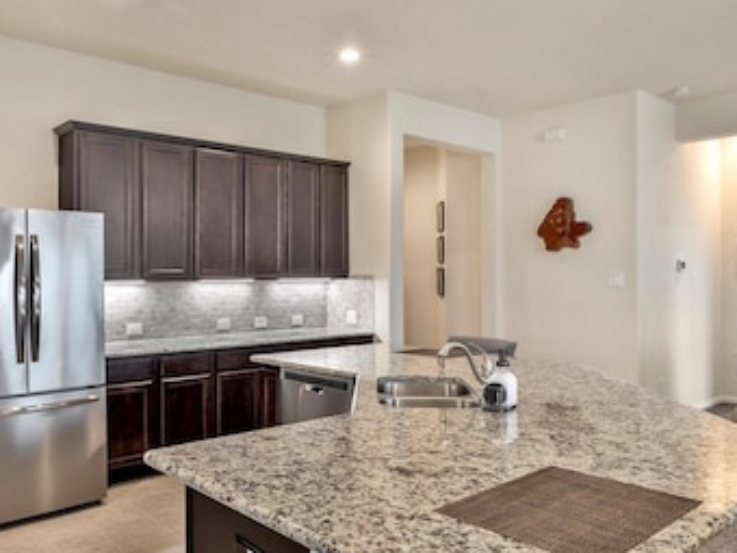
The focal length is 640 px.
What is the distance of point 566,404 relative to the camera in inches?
95.5

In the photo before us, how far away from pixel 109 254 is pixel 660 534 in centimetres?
383

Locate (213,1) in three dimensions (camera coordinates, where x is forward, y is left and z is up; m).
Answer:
(3.66, 0.92, 1.62)

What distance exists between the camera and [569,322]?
6408mm

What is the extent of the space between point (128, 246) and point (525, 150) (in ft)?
13.7

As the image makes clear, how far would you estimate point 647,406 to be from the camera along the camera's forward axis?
7.86 ft

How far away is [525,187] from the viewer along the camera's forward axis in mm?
6762

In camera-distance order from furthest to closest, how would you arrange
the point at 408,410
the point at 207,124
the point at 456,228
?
the point at 456,228
the point at 207,124
the point at 408,410

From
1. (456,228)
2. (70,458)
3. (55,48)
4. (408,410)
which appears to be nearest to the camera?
(408,410)

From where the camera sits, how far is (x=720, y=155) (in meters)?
7.32

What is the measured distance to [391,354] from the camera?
148 inches

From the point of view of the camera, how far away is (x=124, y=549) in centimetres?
317

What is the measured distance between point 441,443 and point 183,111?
4059mm

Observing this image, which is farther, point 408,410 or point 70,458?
point 70,458

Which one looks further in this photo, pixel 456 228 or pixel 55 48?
pixel 456 228

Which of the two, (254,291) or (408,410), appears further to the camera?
(254,291)

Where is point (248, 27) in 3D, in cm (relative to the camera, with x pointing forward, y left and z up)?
(407, 79, 162)

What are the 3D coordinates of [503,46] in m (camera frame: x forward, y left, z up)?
(4.69, -0.94, 1.64)

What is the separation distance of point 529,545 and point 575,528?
135mm

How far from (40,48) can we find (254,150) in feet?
5.68

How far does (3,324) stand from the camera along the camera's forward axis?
3.30 meters

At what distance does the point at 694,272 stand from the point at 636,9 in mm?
3465

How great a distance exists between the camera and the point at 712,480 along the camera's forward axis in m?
1.57
